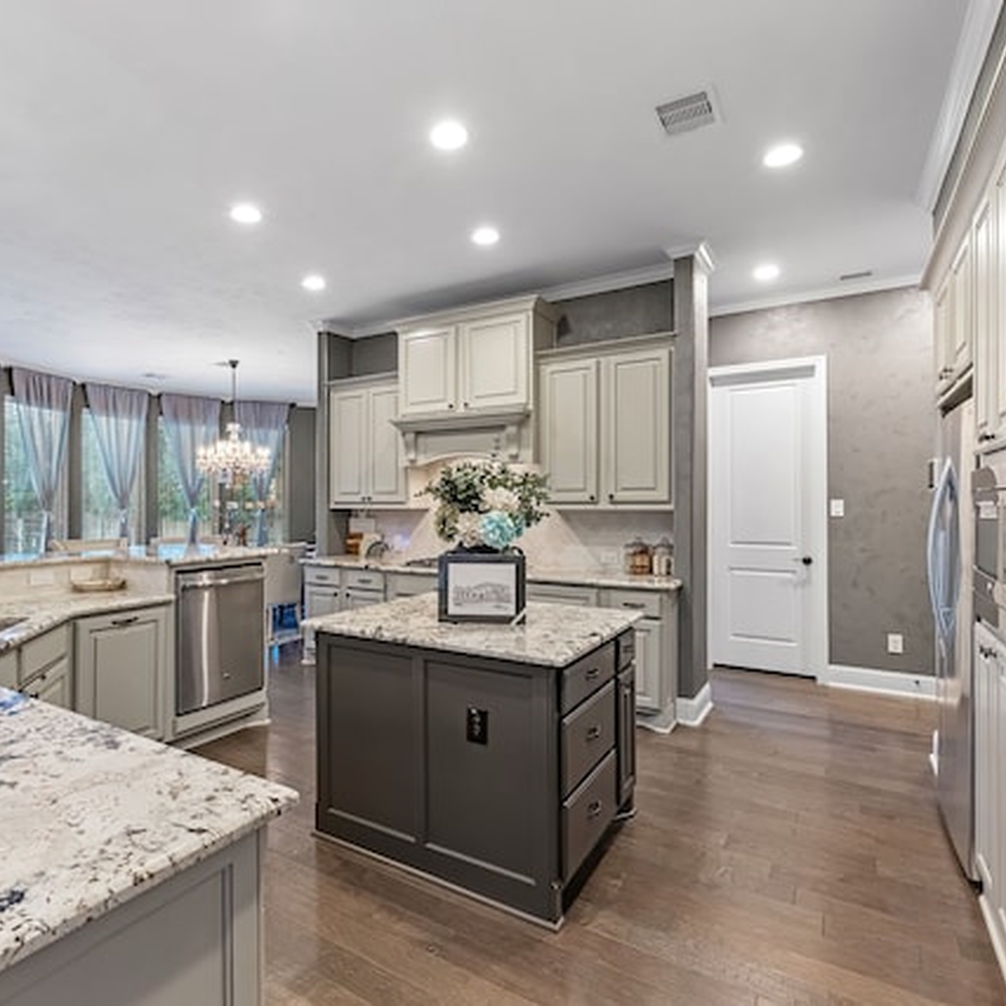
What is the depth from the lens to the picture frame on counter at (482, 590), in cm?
252.1
